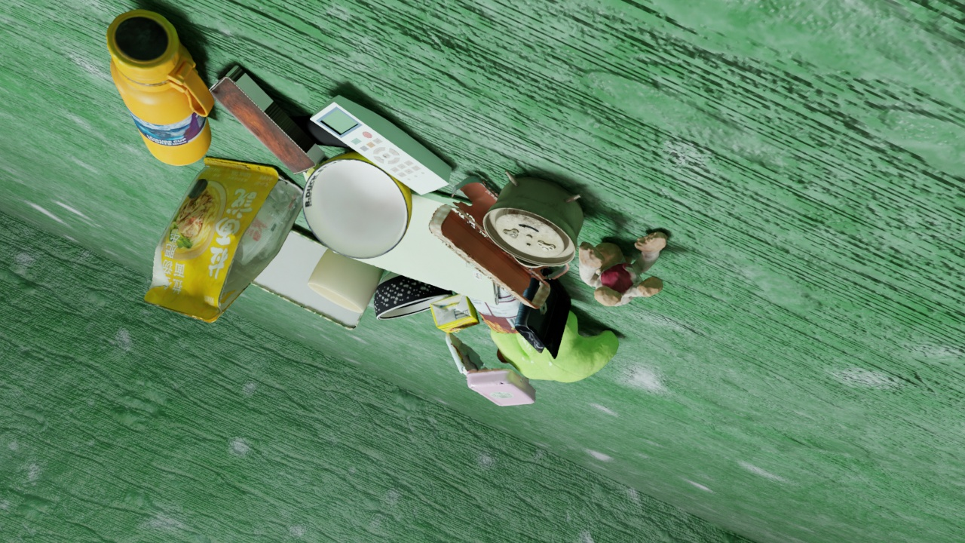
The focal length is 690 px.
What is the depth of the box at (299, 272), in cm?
116.7
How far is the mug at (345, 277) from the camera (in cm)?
107.0
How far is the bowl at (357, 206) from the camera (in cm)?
75.6
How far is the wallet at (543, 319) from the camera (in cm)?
87.3
